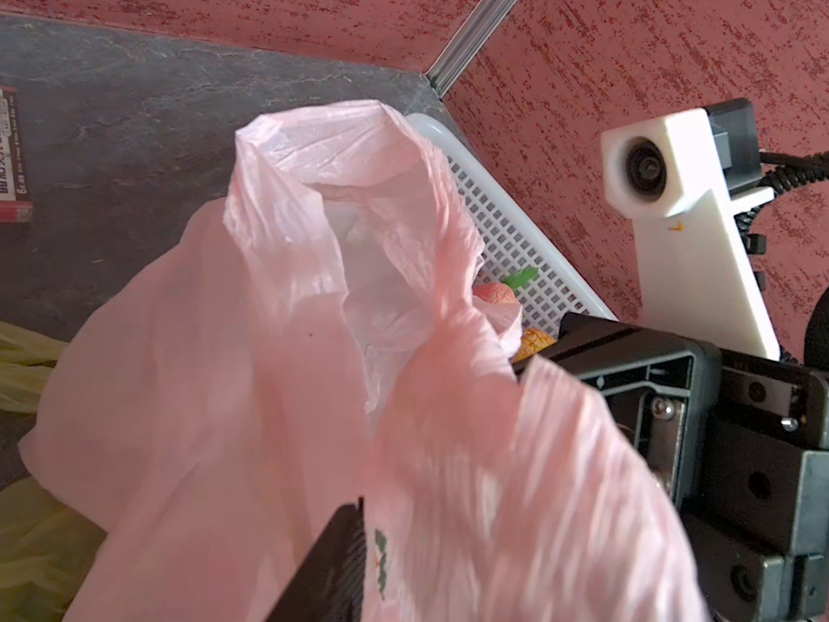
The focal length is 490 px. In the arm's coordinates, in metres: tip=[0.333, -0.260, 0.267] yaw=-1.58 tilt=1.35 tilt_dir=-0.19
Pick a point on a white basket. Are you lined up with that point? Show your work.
White basket: pixel (518, 245)
Where the gripper would land, going straight down: below the picture
Offset right in the picture ~ 0.202 m
Offset up in the picture ~ 0.343 m
Picture right, in the arm's axes = (cos(yaw), sin(yaw)) = (cos(-1.58), sin(-1.58)) = (-0.009, -1.000)
Picture up, in the arm's axes = (-sin(yaw), cos(yaw)) = (1.000, -0.009)
Move = offset right * picture right + offset up * picture up = 0.202 * (-0.009, -1.000) + 0.343 * (1.000, -0.009) = (0.341, -0.205) m
Target = tip + move = (0.333, -0.260) + (0.341, -0.205) = (0.674, -0.465) m
Length of the move = sqrt(0.341**2 + (-0.205)**2) = 0.398 m
Lined up (within 0.02 m)? 0.398 >= 0.02, so no
